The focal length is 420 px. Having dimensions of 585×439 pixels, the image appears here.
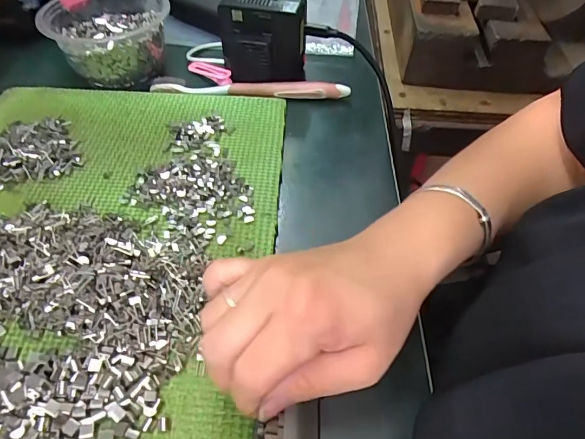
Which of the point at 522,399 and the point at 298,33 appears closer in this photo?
the point at 522,399

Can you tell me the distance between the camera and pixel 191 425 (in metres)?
0.215

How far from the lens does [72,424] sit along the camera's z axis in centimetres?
20.8

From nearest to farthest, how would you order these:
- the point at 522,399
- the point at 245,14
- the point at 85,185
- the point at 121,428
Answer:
1. the point at 522,399
2. the point at 121,428
3. the point at 85,185
4. the point at 245,14

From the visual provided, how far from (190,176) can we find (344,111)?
16.8 centimetres

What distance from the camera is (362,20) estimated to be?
57.5 centimetres

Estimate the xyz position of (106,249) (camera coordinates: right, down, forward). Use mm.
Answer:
(-114, 18, 262)

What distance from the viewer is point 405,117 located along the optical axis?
42.5 cm

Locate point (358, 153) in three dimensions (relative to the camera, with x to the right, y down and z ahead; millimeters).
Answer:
(57, -57, 364)

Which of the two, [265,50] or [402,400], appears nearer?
[402,400]

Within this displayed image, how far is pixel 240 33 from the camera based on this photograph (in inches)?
15.62

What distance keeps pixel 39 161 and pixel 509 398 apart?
34.2 cm

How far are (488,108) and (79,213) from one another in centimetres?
38.5

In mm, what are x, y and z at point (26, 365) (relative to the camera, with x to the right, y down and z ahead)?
(-141, 77, 224)

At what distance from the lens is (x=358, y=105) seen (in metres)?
0.411

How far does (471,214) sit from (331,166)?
13.4 centimetres

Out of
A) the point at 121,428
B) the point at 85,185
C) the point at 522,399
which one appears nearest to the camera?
the point at 522,399

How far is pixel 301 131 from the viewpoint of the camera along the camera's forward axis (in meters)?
0.377

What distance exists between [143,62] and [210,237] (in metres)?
0.215

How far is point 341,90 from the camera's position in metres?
0.402

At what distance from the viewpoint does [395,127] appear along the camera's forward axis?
0.430m

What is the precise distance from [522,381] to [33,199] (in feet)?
1.055

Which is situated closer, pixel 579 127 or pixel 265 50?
pixel 579 127
